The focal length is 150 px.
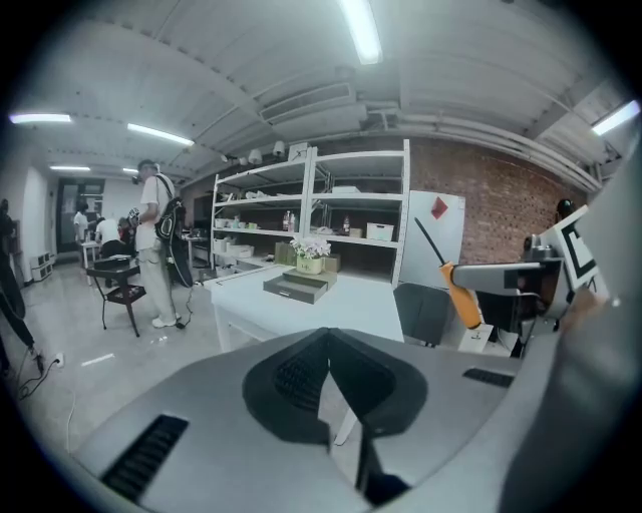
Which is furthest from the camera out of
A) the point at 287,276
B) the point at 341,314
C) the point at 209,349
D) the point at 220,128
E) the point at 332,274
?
the point at 220,128

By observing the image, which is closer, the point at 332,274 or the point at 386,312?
the point at 386,312

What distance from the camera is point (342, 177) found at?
1.940 m

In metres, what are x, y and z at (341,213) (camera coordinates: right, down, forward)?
(0.256, -0.578, 2.040)

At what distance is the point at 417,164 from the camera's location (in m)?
1.615

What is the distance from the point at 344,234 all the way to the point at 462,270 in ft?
4.682

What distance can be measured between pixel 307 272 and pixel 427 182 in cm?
193.9

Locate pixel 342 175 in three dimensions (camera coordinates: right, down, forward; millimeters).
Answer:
(268, -1099, 1930)

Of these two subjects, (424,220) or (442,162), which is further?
(442,162)

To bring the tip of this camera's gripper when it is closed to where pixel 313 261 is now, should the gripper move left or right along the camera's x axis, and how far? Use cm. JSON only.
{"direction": "left", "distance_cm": 5.5}

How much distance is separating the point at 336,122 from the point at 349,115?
0.750ft

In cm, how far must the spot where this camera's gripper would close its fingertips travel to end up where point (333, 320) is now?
35.9

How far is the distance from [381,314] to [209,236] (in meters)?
3.829

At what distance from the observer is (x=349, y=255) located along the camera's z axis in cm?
207.6

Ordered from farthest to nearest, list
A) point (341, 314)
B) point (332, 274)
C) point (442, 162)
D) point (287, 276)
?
point (442, 162) > point (332, 274) > point (287, 276) > point (341, 314)

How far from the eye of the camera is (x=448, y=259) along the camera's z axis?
1.111 m

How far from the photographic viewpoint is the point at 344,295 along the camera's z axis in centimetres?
64.6

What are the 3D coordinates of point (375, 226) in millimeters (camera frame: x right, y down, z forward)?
(477, -260, 1317)

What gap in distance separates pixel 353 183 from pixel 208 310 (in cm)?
256.3

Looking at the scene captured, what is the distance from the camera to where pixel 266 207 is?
2.499 meters

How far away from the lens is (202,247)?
129.19 inches

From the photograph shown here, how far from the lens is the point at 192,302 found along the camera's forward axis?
1.688 meters

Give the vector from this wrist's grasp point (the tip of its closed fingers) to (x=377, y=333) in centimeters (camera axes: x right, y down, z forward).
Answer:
(14.2, 16.1, 26.7)

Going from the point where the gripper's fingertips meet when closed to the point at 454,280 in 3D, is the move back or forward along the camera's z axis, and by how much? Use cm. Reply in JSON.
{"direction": "forward", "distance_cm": 3.8}

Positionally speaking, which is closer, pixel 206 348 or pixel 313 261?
pixel 313 261

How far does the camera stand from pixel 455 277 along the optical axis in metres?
0.146

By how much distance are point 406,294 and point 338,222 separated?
1439 millimetres
